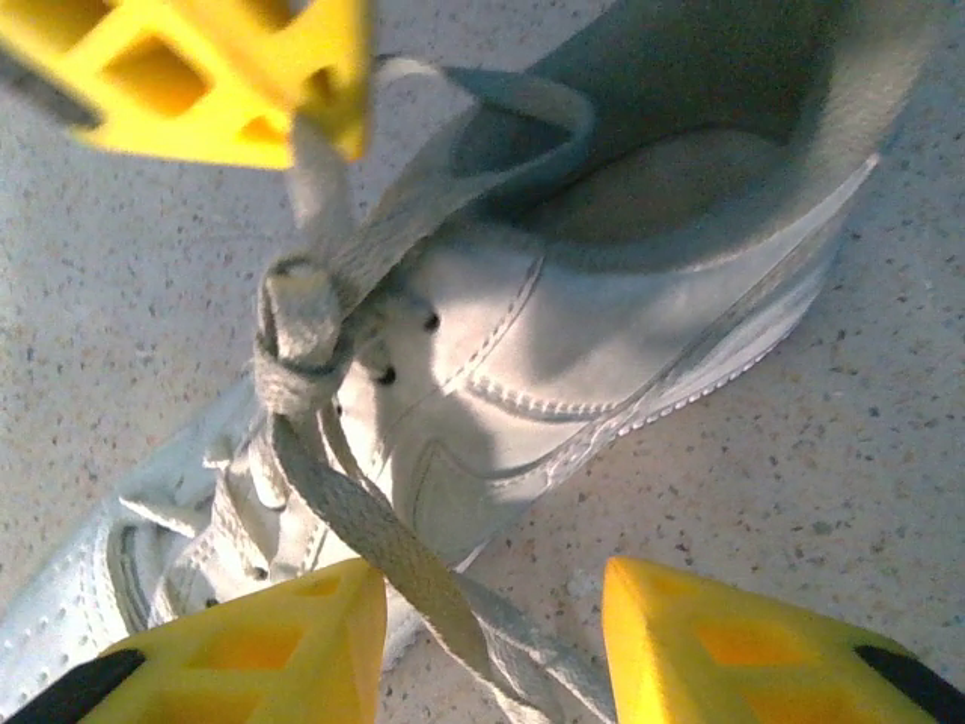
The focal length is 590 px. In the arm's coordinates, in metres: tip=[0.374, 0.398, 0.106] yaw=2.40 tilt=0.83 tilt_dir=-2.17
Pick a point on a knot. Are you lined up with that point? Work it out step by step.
Knot: pixel (303, 355)
Where the gripper would land if lowered vertically: (540, 588)
Error right in the picture ≈ -0.022 m
Error up in the picture ≈ 0.030 m
Picture right, in the arm's axes = (cos(yaw), sin(yaw)) = (cos(2.40), sin(2.40)) = (-0.737, 0.675)
Picture up, in the arm's axes = (-sin(yaw), cos(yaw)) = (-0.675, -0.737)
Move = error right × picture right + error up × picture up = -0.022 × (-0.737, 0.675) + 0.030 × (-0.675, -0.737) = (-0.004, -0.037) m
Goal = tip + move = (0.374, 0.398) + (-0.004, -0.037) = (0.370, 0.361) m
Distance to move = √((-0.004)² + (-0.037)²) = 0.037 m
Lined up (within 0.02 m)? 0.037 ≥ 0.02, so no
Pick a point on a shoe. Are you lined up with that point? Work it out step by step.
Shoe: pixel (611, 263)
Where the gripper would land if lowered vertically: (540, 588)
Error right in the picture ≈ 0.022 m
Error up in the picture ≈ 0.051 m
Picture right, in the arm's axes = (cos(yaw), sin(yaw)) = (cos(2.40), sin(2.40)) = (-0.737, 0.675)
Picture up, in the arm's axes = (-sin(yaw), cos(yaw)) = (-0.675, -0.737)
Move = error right × picture right + error up × picture up = 0.022 × (-0.737, 0.675) + 0.051 × (-0.675, -0.737) = (-0.051, -0.023) m
Goal = tip + move = (0.374, 0.398) + (-0.051, -0.023) = (0.323, 0.375) m
Distance to move = √((-0.051)² + (-0.023)²) = 0.056 m
Lined up (within 0.02 m)? 0.056 ≥ 0.02, so no
